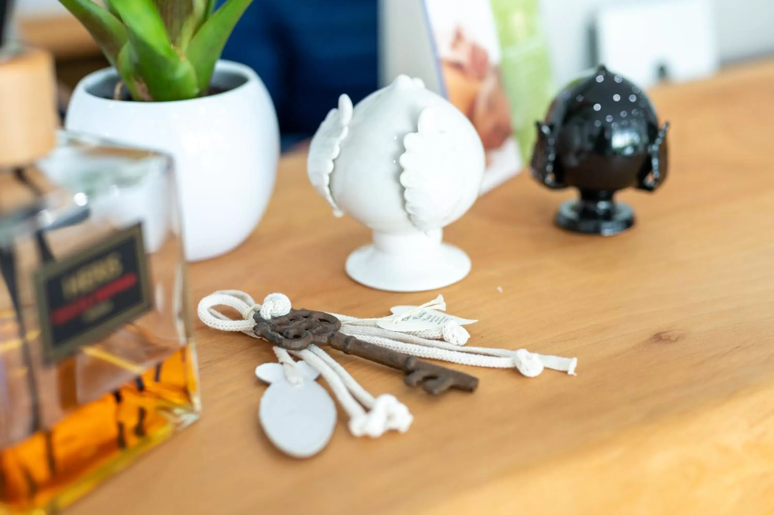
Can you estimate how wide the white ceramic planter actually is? 11.6 centimeters
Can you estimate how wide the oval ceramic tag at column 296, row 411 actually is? 3.2 centimeters
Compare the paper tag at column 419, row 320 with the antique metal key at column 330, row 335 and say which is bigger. The antique metal key
